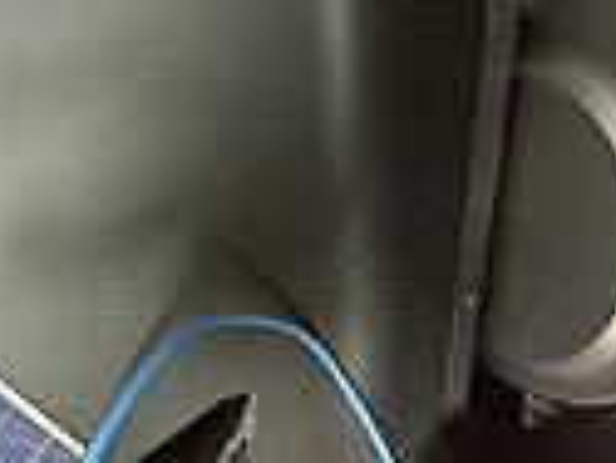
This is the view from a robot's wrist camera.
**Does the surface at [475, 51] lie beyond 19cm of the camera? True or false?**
False.

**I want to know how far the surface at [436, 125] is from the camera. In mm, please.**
155

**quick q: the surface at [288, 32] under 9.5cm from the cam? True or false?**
False.

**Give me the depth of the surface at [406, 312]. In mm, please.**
178

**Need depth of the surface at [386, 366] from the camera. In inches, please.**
7.4

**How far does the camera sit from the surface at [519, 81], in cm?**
14.1

